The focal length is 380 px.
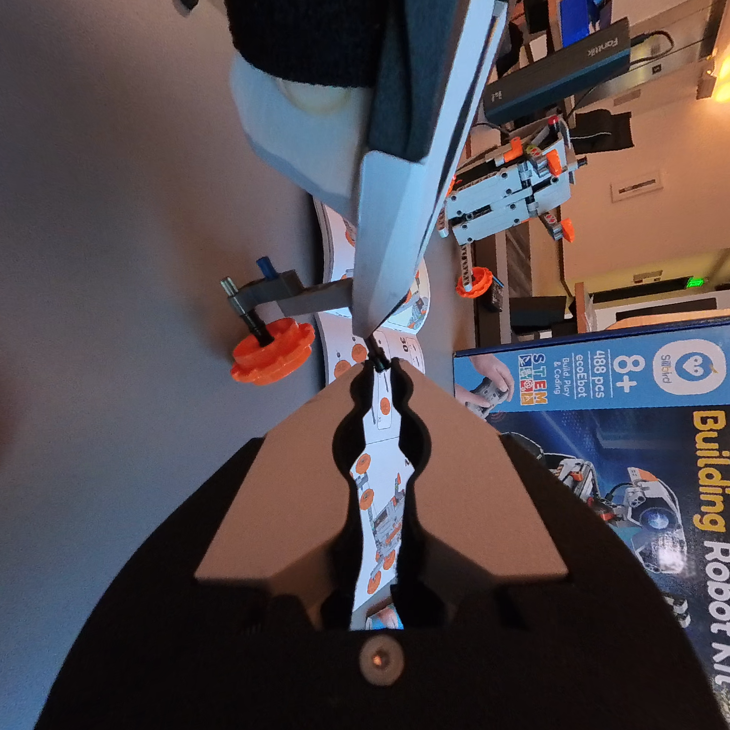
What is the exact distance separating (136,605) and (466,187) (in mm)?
391

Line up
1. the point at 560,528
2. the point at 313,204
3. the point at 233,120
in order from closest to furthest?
the point at 560,528
the point at 233,120
the point at 313,204

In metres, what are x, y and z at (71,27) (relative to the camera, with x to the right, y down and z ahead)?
(-0.096, -0.110, 0.143)

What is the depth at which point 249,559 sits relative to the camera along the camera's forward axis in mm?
65

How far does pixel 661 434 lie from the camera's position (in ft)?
0.911

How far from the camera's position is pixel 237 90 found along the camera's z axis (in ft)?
0.345

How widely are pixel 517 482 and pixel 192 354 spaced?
0.444ft

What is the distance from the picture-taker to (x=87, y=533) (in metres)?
0.123

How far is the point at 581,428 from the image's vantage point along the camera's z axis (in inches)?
12.25

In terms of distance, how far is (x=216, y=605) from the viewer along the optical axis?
5.9 cm

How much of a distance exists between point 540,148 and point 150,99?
30.9 centimetres

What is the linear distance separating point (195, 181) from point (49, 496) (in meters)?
0.132

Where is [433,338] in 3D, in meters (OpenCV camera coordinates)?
(0.067, -0.023, 0.358)

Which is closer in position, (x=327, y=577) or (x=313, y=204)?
(x=327, y=577)

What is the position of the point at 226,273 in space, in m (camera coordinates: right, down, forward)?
(-0.061, -0.040, 0.180)

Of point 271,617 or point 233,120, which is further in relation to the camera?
point 233,120

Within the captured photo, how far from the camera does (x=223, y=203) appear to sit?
18.3cm

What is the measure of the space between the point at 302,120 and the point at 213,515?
9.6cm

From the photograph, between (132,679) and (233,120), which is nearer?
(132,679)

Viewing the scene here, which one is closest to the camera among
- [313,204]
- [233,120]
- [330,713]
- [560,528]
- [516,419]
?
[330,713]

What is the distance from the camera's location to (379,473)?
257 millimetres

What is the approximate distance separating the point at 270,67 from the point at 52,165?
0.088m

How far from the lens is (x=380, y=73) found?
8.3 cm
